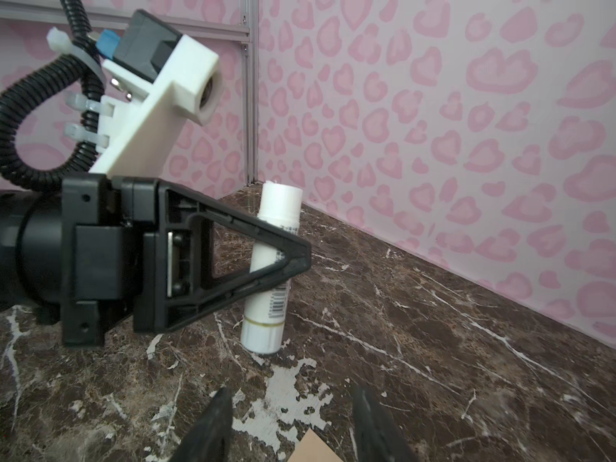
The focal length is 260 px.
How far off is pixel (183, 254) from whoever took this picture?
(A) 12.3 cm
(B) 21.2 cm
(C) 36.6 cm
A
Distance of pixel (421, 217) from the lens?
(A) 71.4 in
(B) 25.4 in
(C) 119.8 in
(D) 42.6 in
B
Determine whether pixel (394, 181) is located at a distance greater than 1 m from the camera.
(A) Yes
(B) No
B
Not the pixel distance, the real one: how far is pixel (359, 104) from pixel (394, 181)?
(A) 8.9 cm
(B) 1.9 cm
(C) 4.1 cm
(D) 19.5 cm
D
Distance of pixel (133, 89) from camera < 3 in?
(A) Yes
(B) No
B
